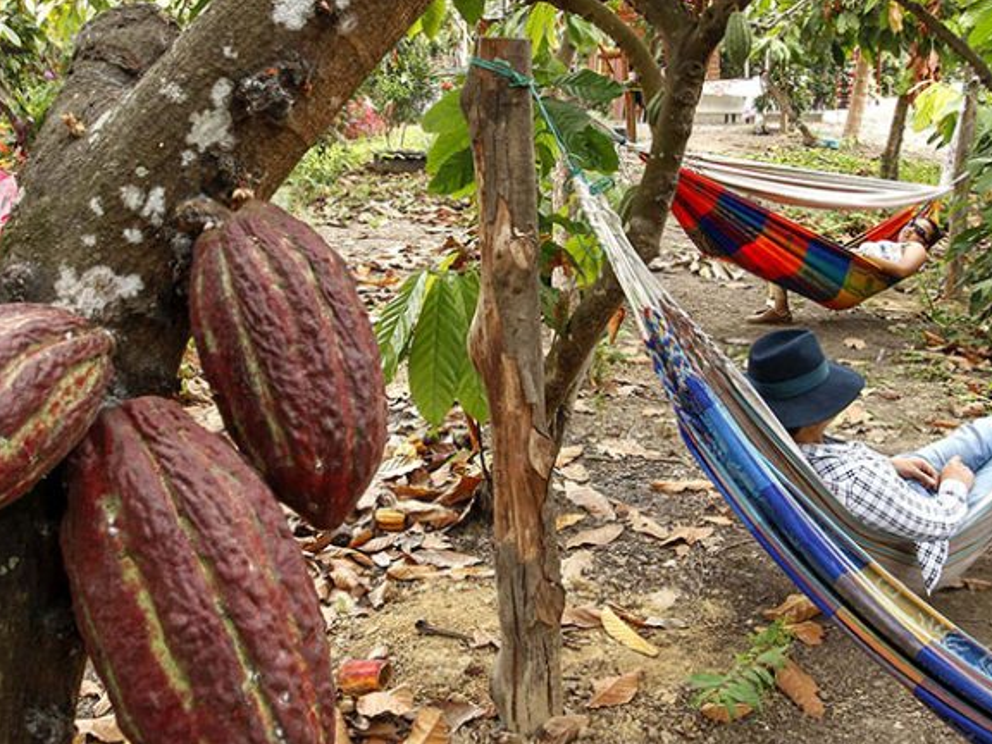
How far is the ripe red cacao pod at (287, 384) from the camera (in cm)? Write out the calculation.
Endpoints: (242, 200), (340, 524)
Actual size ≈ 17.8 cm
Apparent size = √((340 − 242)² + (524 − 200)²) = 338 px
Focal length ≈ 1040 px
Distance from the camera = focal length × actual size / apparent size = 1040 × 17.8 / 338 = 54.8 cm
